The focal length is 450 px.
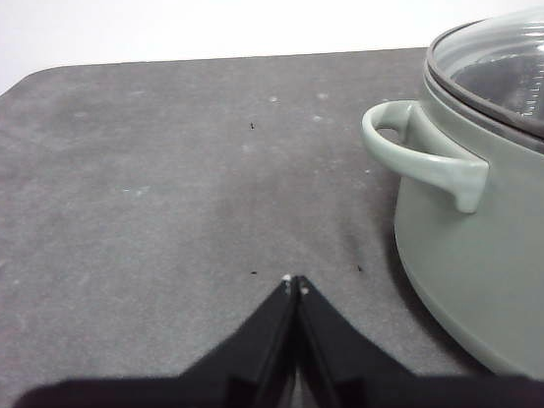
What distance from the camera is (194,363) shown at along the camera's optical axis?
252 mm

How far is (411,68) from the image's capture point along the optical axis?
63.6 centimetres

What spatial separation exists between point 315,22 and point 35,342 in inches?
24.39

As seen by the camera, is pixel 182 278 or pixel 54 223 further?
pixel 54 223

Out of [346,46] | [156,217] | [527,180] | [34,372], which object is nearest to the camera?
[527,180]

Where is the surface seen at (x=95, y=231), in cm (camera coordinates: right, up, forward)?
(-13.8, -2.2, 36.1)

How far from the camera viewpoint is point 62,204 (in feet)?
1.305

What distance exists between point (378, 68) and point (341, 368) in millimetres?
631

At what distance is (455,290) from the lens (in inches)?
8.48

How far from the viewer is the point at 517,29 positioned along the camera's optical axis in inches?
11.19

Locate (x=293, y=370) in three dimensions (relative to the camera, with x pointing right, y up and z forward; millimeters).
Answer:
(6, -43, 117)

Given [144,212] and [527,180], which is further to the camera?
[144,212]

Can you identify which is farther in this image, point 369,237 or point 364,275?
point 369,237

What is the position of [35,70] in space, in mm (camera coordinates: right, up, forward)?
(-380, 217, 745)

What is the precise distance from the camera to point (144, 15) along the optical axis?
2.307 ft

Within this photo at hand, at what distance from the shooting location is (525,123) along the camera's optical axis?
160 millimetres

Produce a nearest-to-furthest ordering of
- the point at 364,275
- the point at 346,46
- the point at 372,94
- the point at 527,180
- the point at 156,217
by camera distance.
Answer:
the point at 527,180
the point at 364,275
the point at 156,217
the point at 372,94
the point at 346,46

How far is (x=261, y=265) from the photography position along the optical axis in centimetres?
31.5

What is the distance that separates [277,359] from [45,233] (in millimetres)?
325

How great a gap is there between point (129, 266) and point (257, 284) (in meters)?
0.095

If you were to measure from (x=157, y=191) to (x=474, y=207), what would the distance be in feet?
0.948

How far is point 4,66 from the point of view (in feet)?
2.410

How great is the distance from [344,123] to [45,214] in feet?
1.023
